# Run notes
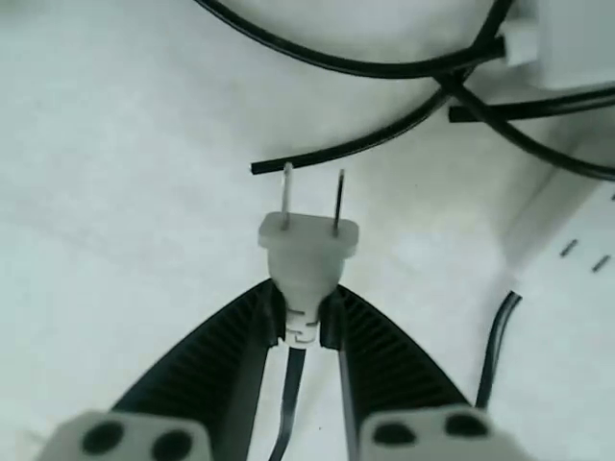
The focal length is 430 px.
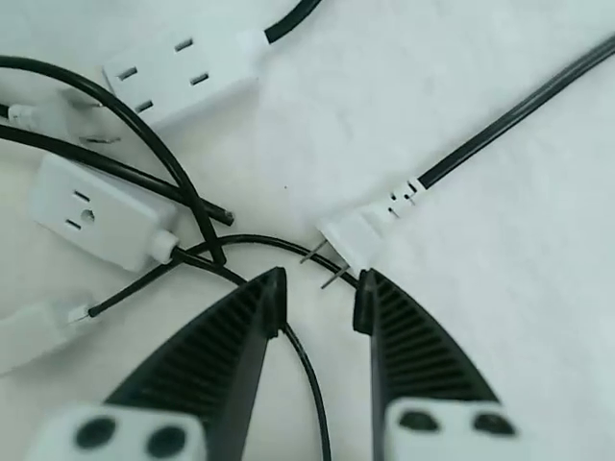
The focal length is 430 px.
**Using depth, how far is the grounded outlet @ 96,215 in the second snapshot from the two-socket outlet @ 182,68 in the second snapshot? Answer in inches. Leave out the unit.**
2.6

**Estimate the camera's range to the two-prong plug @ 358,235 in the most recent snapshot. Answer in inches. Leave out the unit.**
6.7

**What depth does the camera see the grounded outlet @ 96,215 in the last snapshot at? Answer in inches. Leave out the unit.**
6.5

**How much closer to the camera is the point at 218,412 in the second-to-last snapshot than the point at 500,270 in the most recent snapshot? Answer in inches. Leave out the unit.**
3.4

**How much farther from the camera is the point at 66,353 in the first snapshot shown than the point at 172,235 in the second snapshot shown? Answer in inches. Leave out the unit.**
1.0

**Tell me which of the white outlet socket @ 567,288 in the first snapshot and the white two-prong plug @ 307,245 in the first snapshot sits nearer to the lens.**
white two-prong plug

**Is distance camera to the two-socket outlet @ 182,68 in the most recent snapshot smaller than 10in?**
yes

